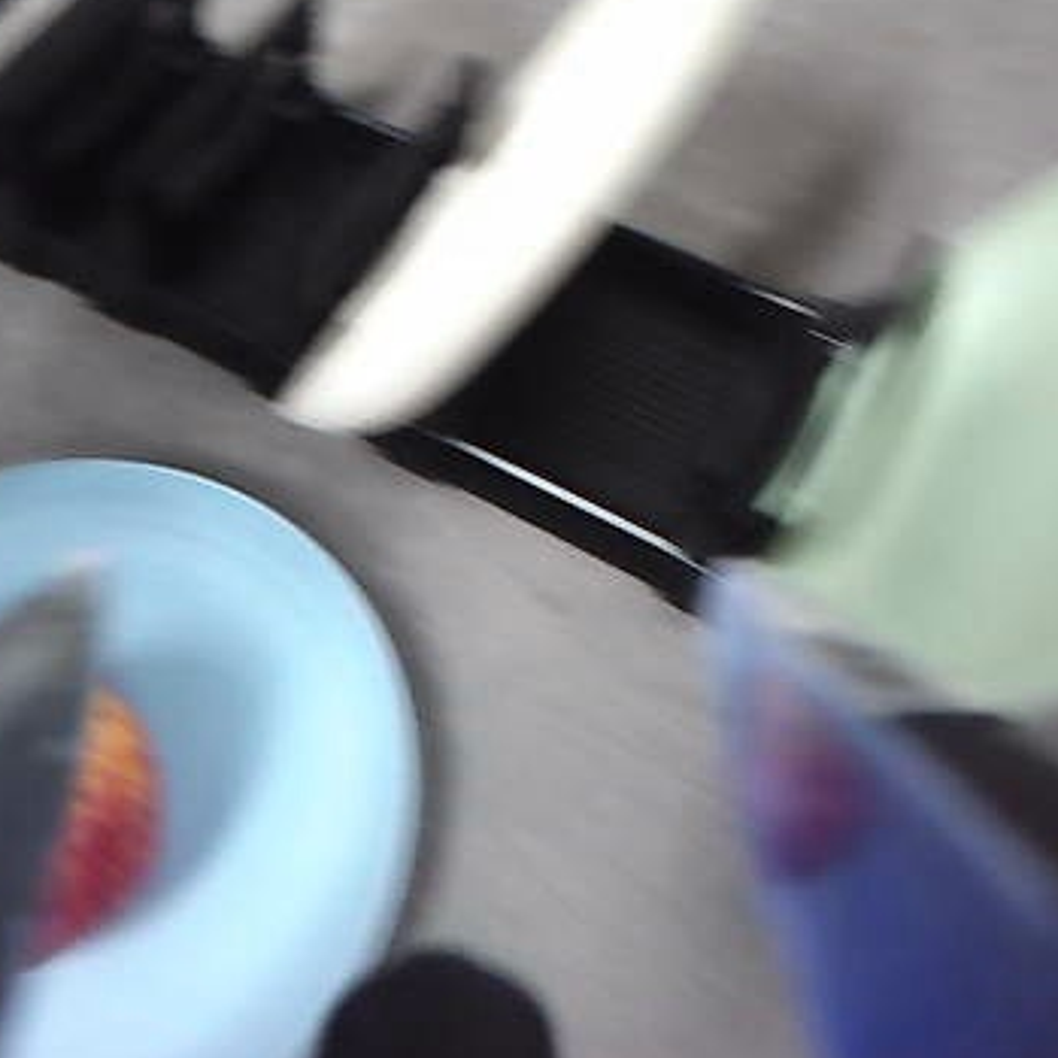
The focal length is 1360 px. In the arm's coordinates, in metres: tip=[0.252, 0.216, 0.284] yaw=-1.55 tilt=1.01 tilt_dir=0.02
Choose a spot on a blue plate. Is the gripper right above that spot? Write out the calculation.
Blue plate: at (256, 650)
Where the gripper would land: below the picture
Error right in the picture ≈ -0.042 m
Error up in the picture ≈ 0.110 m
Picture right, in the arm's axes = (cos(yaw), sin(yaw)) = (cos(-1.55), sin(-1.55)) = (0.021, -1.000)
Picture up, in the arm's axes = (-sin(yaw), cos(yaw)) = (1.000, 0.021)
Move = error right × picture right + error up × picture up = -0.042 × (0.021, -1.000) + 0.110 × (1.000, 0.021) = (0.109, 0.044) m
New position = tip + move = (0.252, 0.216) + (0.109, 0.044) = (0.361, 0.260) m
Length of the move = √(0.109² + 0.044²) = 0.118 m
Lined up (within 0.02 m)? 0.118 ≥ 0.02, so no
